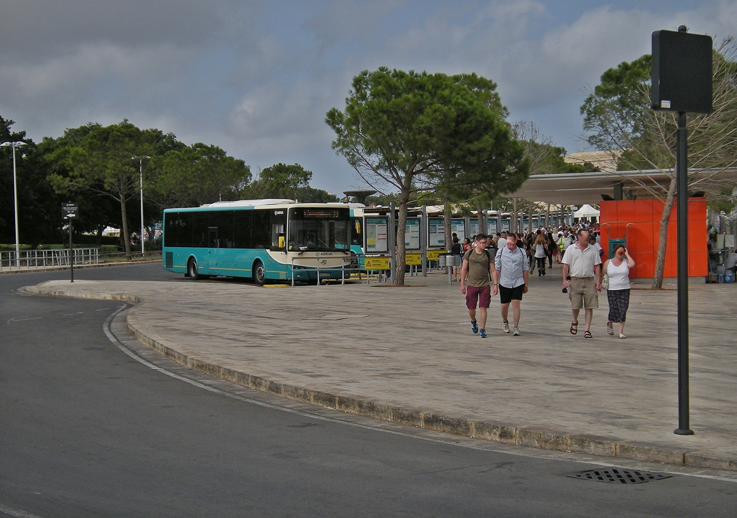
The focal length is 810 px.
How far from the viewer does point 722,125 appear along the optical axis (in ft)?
84.0

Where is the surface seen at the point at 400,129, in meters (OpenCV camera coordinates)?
(1.12, -4.50, 27.96)

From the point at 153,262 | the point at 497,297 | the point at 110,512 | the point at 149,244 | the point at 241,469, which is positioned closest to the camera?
the point at 110,512

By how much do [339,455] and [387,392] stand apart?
2457mm

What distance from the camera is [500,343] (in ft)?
44.5

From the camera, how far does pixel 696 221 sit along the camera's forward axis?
27.7 meters

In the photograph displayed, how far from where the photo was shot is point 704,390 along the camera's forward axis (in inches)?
368

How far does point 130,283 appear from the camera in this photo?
103 ft

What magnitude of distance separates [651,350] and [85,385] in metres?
8.33

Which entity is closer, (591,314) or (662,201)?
(591,314)

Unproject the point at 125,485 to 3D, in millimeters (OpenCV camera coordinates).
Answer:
(-1784, 1658, 5925)

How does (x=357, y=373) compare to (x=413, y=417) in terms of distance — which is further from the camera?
(x=357, y=373)

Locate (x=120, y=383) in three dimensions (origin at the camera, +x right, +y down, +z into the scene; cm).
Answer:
(-329, 165, 1073)

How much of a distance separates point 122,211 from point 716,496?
59344 millimetres

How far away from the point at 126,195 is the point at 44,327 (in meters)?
54.5

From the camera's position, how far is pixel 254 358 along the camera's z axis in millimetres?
12030

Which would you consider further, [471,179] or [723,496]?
[471,179]

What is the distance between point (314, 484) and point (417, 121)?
2184 centimetres

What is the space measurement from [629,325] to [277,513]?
39.6 feet

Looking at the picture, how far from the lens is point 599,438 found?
7184mm

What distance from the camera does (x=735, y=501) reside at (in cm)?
573

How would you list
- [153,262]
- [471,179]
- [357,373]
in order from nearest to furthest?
1. [357,373]
2. [471,179]
3. [153,262]

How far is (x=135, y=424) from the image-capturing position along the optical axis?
26.8ft
